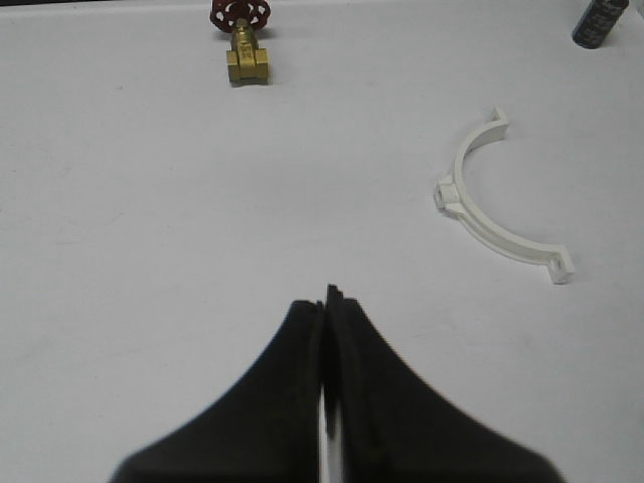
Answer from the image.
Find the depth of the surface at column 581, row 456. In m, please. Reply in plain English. The surface at column 581, row 456 is at a depth of 0.288 metres.
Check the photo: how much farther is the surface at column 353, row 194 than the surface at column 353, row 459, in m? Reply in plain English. Measured from the camera, the surface at column 353, row 194 sits behind the surface at column 353, row 459 by 0.308 metres.
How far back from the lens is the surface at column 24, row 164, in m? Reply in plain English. The picture puts the surface at column 24, row 164 at a depth of 0.372 metres.
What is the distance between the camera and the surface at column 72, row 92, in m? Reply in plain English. Seen from the camera, the surface at column 72, row 92 lies at a depth of 0.412 metres.
